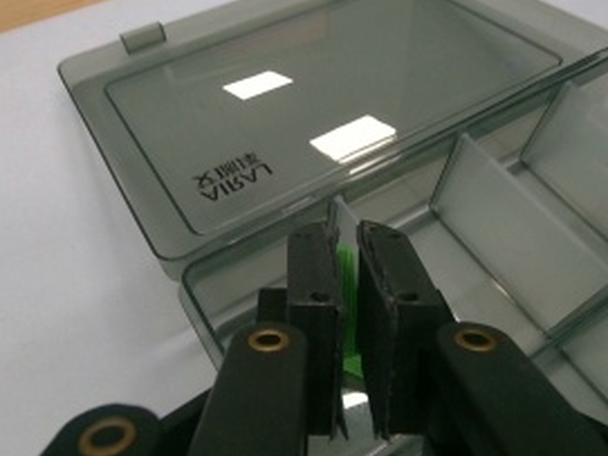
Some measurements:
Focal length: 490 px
**Question:** Please estimate how far the spot at pixel <575, 50> lies from the spot at pixel <153, 297>.
A: 42 cm
B: 20 cm
**Answer:** B: 20 cm

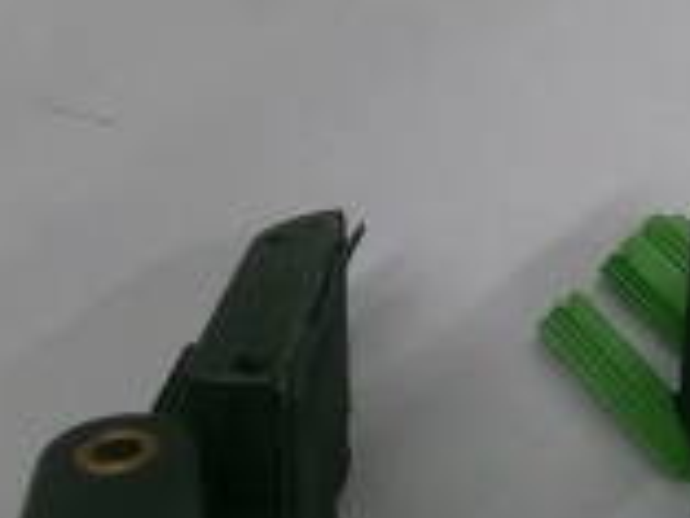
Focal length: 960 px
**Question:** Please estimate how far the spot at pixel <454, 68> lies from the spot at pixel <657, 129>. Roughly is fine.
**Answer:** 3 cm.

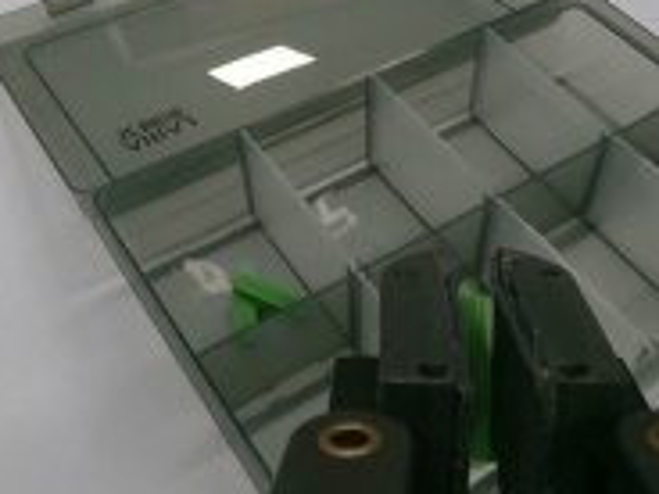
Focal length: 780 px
**Question:** Please estimate how far the spot at pixel <145, 30> lies from the spot at pixel <624, 41>.
A: 19 cm
B: 10 cm
**Answer:** A: 19 cm

